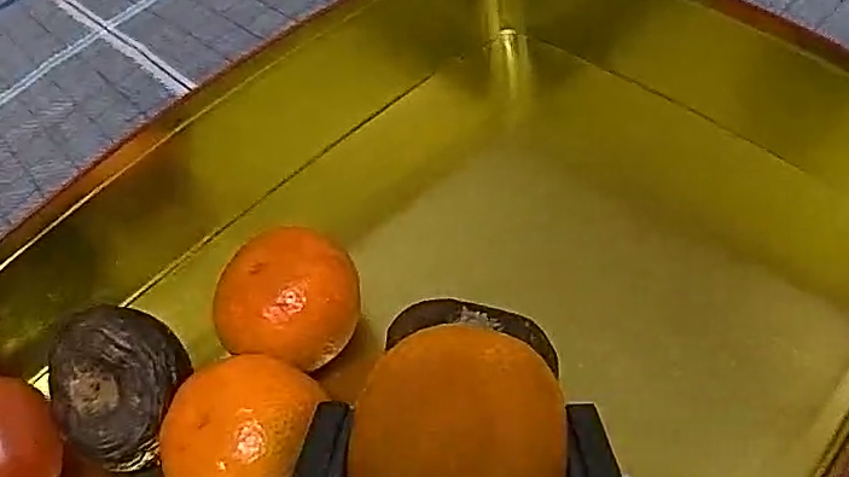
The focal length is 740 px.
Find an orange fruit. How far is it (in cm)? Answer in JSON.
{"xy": [454, 469], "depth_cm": 9.6}
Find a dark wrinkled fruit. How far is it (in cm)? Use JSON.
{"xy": [118, 365], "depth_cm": 16.2}
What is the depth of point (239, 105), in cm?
20.2
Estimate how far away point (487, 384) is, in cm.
10.0
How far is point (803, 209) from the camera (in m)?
0.202
